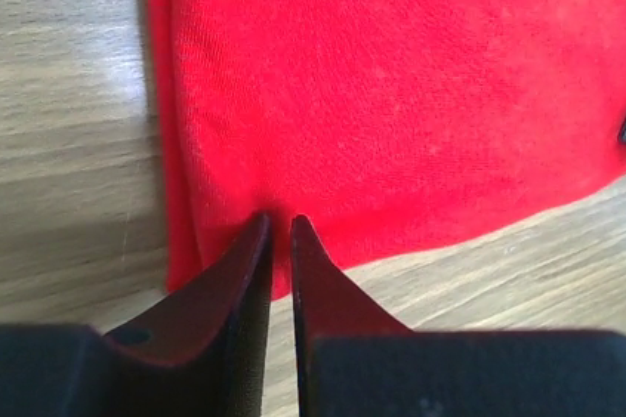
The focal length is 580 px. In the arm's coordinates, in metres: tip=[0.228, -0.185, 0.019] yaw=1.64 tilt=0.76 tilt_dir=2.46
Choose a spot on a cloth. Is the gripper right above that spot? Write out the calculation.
Cloth: at (419, 0)
Where the gripper would land: (266, 218)
Gap right in the image ~ 0.044 m
Gap up in the image ~ 0.054 m
Image right, in the arm's axes = (cos(yaw), sin(yaw)) = (cos(1.64), sin(1.64)) = (-0.069, 0.998)
Image up, in the arm's axes = (-sin(yaw), cos(yaw)) = (-0.998, -0.069)
Move = gap right * image right + gap up * image up = 0.044 * (-0.069, 0.998) + 0.054 * (-0.998, -0.069) = (-0.057, 0.040) m
New position = tip + move = (0.228, -0.185) + (-0.057, 0.040) = (0.171, -0.145) m
Distance to move = sqrt((-0.057)**2 + 0.040**2) = 0.070 m
Lined up (within 0.02 m)? 0.070 >= 0.02, so no
